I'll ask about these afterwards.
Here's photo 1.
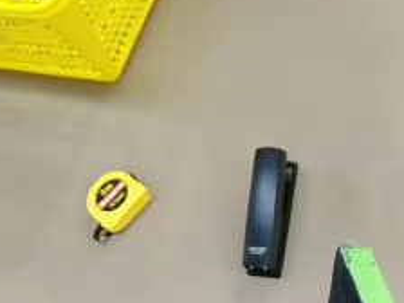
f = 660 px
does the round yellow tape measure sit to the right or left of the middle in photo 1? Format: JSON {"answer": "left"}
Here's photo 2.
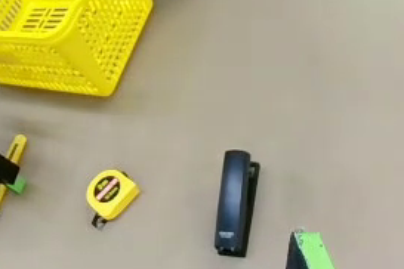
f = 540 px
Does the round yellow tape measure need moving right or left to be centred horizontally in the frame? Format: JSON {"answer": "right"}
